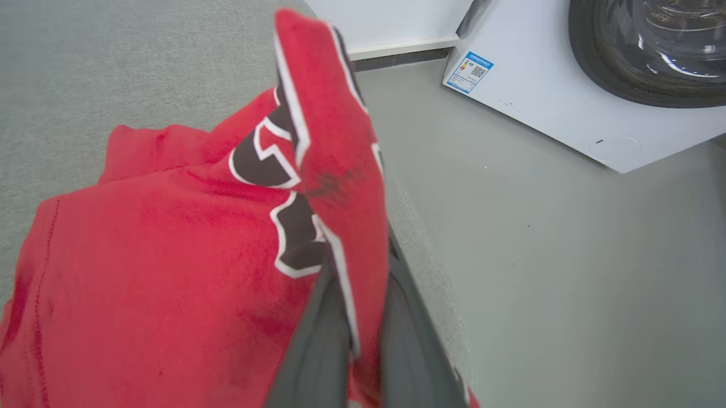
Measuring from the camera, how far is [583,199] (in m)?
0.689

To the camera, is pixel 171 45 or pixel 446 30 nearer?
pixel 171 45

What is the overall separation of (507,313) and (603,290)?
26.2cm

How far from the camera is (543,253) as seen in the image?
609mm

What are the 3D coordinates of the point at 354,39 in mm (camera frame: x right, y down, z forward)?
(-16, -343, 588)

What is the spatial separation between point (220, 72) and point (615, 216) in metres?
0.903

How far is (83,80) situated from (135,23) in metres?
0.069

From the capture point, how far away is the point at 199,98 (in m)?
0.204

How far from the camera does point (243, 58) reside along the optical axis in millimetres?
231

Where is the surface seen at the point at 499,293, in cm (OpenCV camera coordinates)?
(27.7, 18.8, 55.3)

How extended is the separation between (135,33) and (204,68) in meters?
0.065

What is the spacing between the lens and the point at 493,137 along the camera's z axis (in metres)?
0.703

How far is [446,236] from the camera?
0.584 meters

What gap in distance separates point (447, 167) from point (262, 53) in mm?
503

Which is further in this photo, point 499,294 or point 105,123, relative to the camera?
point 499,294

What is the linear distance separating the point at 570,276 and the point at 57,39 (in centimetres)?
85.5

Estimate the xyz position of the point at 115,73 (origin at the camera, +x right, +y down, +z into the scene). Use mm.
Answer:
(-181, -93, 195)

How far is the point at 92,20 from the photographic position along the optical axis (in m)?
0.211

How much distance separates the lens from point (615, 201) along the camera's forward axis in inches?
27.73

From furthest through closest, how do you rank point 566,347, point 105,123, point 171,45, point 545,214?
point 545,214, point 566,347, point 171,45, point 105,123

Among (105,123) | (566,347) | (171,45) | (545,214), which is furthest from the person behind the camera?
(545,214)

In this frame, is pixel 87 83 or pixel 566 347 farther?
pixel 566 347

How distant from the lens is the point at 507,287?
1.840 ft
